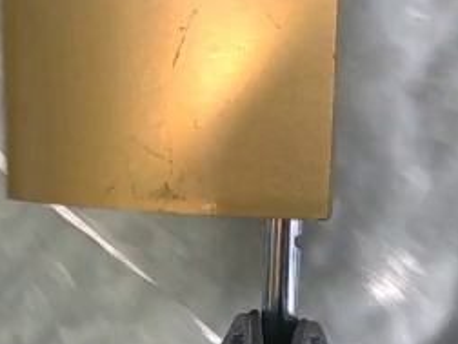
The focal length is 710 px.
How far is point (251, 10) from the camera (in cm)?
12.7
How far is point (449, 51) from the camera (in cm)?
15.3
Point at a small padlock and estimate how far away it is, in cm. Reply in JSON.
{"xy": [169, 55], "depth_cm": 13.1}
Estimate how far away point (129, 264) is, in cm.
16.4
